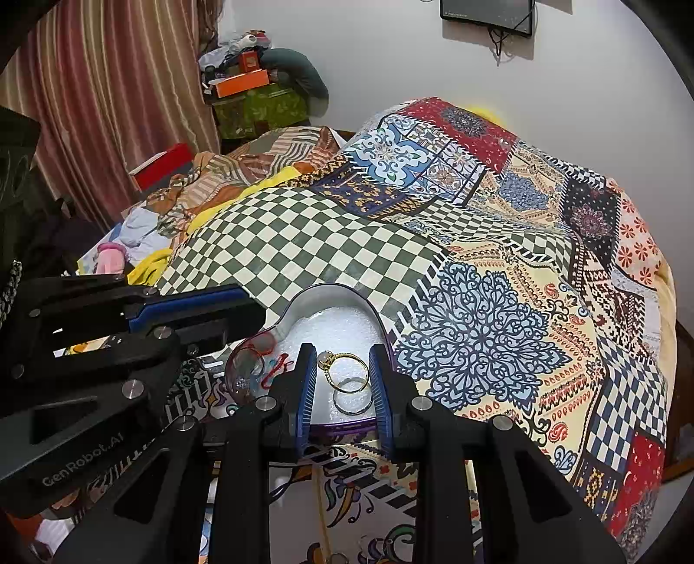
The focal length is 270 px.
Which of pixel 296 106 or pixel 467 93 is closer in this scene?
pixel 467 93

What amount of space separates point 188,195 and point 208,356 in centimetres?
70.1

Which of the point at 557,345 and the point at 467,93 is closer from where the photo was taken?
the point at 557,345

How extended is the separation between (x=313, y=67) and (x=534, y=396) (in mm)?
1648

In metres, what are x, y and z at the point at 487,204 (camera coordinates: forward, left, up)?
(0.363, -0.236, 0.130)

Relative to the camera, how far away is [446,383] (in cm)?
15.6

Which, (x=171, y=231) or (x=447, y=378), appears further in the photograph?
(x=171, y=231)

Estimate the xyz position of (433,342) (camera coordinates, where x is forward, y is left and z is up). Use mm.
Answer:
(179, -68, -39)

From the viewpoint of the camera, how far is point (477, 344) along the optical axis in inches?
6.78

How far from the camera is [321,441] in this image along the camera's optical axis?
0.432 feet

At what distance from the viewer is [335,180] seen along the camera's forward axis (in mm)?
345

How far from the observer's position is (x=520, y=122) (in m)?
0.82

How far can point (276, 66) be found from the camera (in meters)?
1.04

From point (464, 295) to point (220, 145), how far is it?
5.970 ft

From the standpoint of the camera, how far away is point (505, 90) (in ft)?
2.48

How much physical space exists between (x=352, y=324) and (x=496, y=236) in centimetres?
18.9

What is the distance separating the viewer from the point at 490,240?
9.22 inches

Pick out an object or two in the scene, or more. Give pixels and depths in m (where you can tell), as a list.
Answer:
- heart-shaped box [347,300]: 0.178 m
- bed [499,313]: 0.181 m
- gold ring [346,372]
